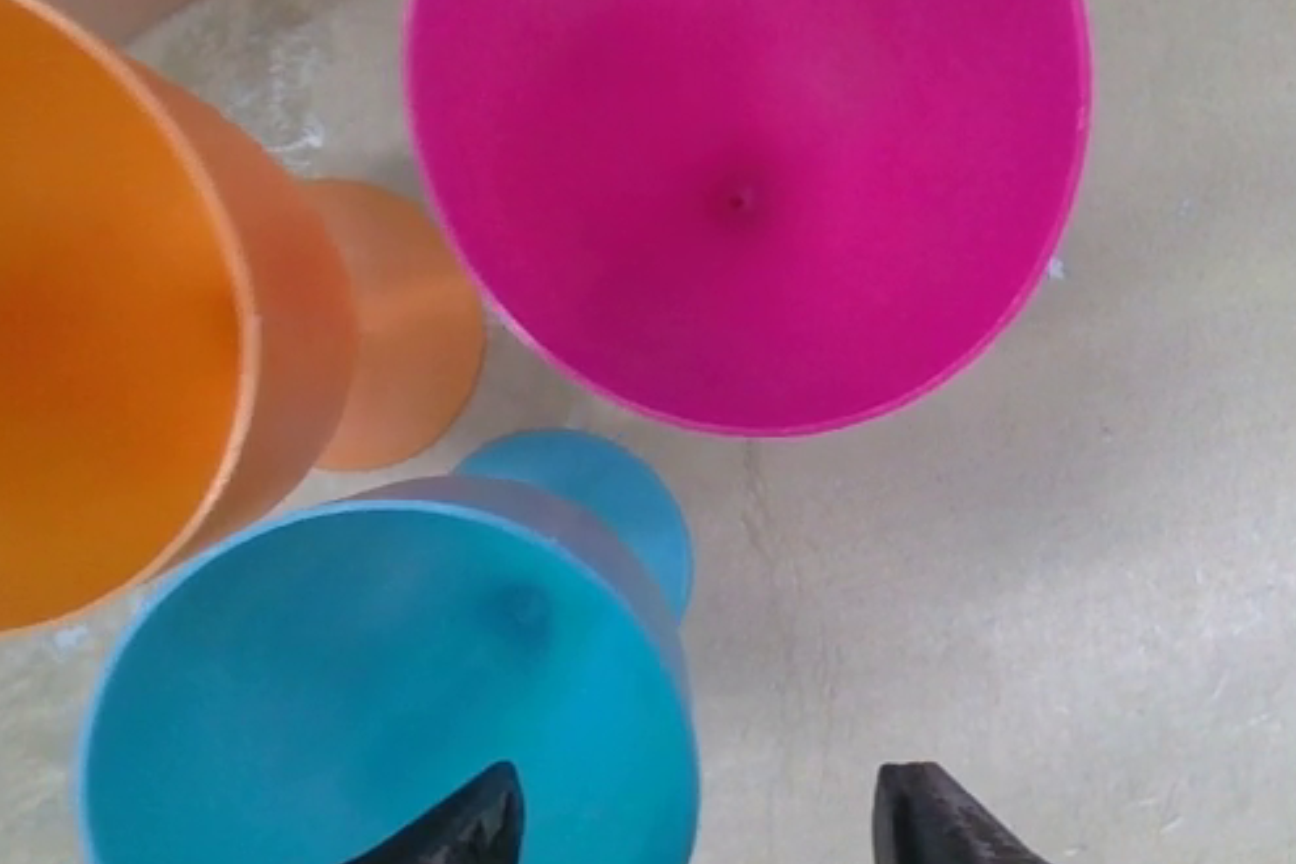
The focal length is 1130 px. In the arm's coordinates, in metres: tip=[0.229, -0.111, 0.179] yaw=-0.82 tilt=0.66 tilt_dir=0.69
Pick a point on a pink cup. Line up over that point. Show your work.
Pink cup: pixel (752, 145)
Going straight down, the gripper lands at: (722, 776)
Offset right in the image ≈ 0.007 m
Offset up in the image ≈ 0.101 m
Image right, in the arm's axes = (cos(yaw), sin(yaw)) = (cos(-0.82), sin(-0.82)) = (0.682, -0.731)
Image up, in the arm's axes = (-sin(yaw), cos(yaw)) = (0.731, 0.682)
Move = offset right · image right + offset up · image up = 0.007 · (0.682, -0.731) + 0.101 · (0.731, 0.682) = (0.079, 0.064) m
Goal = tip + move = (0.229, -0.111) + (0.079, 0.064) = (0.308, -0.047) m
Distance to move = √(0.079² + 0.064²) = 0.102 m
Lined up to begin with (within 0.02 m)? 0.102 ≥ 0.02, so no
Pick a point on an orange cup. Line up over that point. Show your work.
Orange cup: pixel (27, 328)
Going straight down, the gripper lands at: (722, 776)
Offset right in the image ≈ -0.125 m
Offset up in the image ≈ 0.062 m
Image right, in the arm's axes = (cos(yaw), sin(yaw)) = (cos(-0.82), sin(-0.82)) = (0.682, -0.731)
Image up, in the arm's axes = (-sin(yaw), cos(yaw)) = (0.731, 0.682)
Move = offset right · image right + offset up · image up = -0.125 · (0.682, -0.731) + 0.062 · (0.731, 0.682) = (-0.040, 0.134) m
Goal = tip + move = (0.229, -0.111) + (-0.040, 0.134) = (0.189, 0.023) m
Distance to move = √((-0.040)² + 0.134²) = 0.140 m
Lined up to begin with (within 0.02 m)? 0.140 ≥ 0.02, so no
